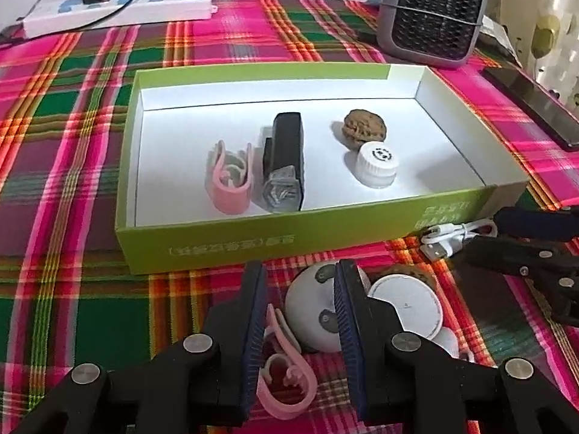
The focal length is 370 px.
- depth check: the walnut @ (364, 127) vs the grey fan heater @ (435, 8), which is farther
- The grey fan heater.
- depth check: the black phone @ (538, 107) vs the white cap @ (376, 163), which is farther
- The black phone.
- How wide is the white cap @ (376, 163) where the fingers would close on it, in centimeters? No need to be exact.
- I'd estimate 3 cm.
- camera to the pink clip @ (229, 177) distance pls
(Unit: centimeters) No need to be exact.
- 21 cm from the camera.
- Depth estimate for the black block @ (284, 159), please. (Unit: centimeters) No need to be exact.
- It's 20 cm away.
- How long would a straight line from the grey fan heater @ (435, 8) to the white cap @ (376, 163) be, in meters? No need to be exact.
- Roughly 0.24 m in a straight line.
